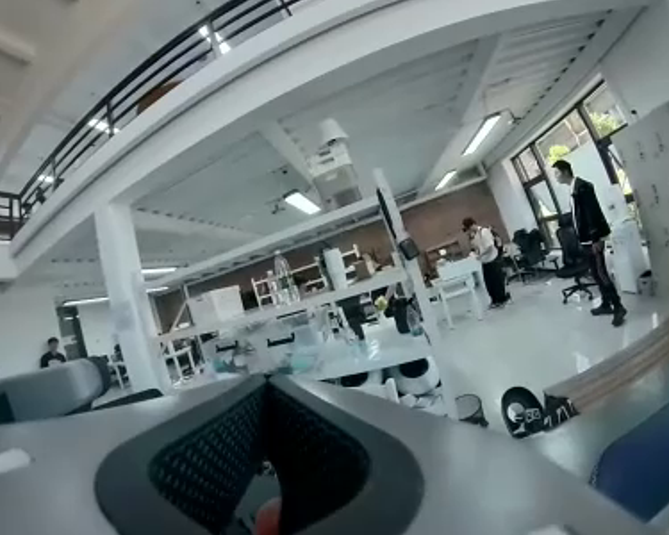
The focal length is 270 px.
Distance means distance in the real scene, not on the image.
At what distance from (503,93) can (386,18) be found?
245.8 cm

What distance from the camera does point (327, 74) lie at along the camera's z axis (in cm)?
135.5

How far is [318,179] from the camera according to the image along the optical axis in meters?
1.500

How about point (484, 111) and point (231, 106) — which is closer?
point (231, 106)

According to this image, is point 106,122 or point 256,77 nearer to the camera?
point 256,77

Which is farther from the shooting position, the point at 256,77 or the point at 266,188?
the point at 266,188

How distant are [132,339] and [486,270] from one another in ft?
16.227

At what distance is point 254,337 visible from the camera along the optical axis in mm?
1536

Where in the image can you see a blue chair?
[664, 453]

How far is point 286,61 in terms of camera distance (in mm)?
1363

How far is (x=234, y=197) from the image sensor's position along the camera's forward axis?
3.290 m

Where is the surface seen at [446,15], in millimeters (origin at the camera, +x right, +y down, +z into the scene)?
(745, -1427, 1197)

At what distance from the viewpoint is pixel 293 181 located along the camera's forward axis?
3.397 metres

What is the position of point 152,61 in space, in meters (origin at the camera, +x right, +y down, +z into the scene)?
(-1.619, -1.952, 1.730)

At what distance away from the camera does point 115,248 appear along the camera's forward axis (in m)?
1.722

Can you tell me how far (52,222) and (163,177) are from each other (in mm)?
1642

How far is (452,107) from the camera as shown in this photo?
2.794 meters

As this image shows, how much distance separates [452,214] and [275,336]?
4.800 meters
